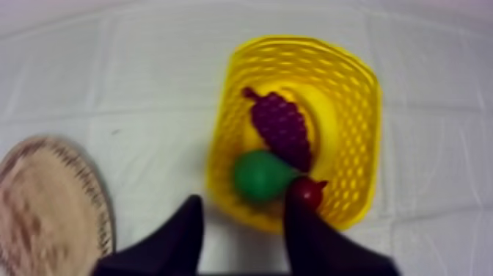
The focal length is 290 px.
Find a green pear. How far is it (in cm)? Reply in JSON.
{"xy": [260, 176], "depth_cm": 31.2}
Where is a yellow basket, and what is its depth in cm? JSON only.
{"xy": [362, 125], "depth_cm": 33.1}
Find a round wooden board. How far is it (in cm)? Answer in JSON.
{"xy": [45, 206], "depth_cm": 36.4}
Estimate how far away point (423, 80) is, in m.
0.410
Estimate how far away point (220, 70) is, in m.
0.409
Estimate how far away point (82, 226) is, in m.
0.356
